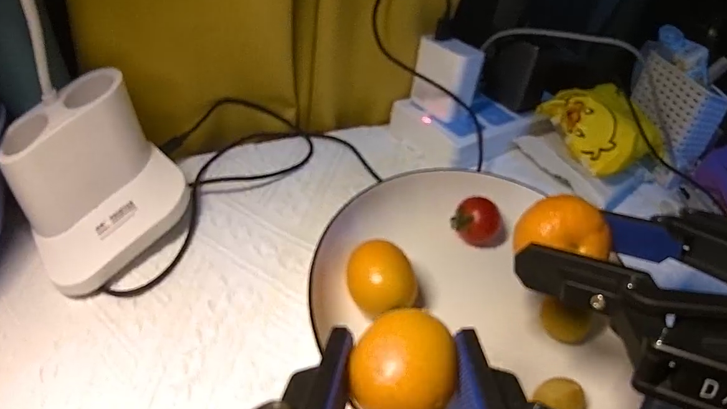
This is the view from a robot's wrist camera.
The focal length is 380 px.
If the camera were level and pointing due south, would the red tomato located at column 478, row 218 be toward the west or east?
west
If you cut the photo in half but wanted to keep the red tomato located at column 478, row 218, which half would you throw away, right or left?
left
